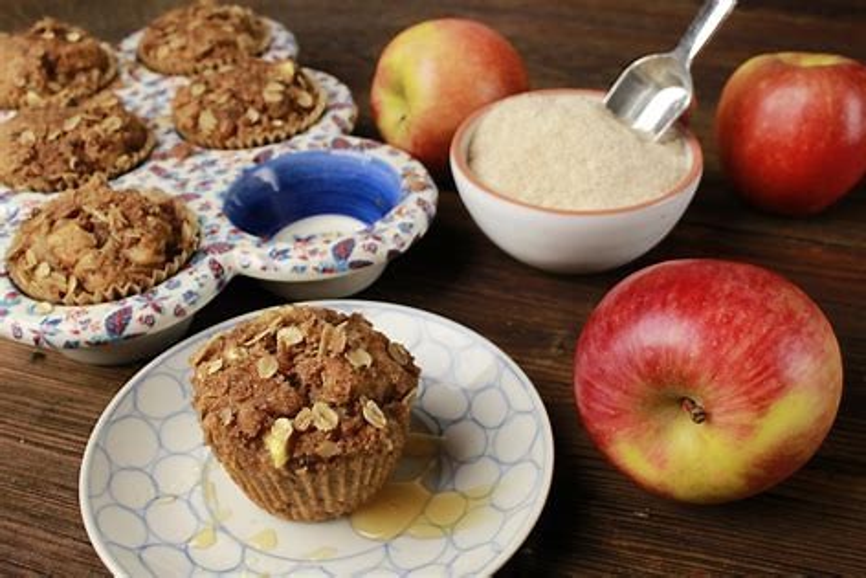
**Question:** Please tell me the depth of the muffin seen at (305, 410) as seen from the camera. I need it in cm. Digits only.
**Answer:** 46.7

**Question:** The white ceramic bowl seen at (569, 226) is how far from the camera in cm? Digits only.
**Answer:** 55.6

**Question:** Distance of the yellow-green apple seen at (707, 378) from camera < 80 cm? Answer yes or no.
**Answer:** Yes.

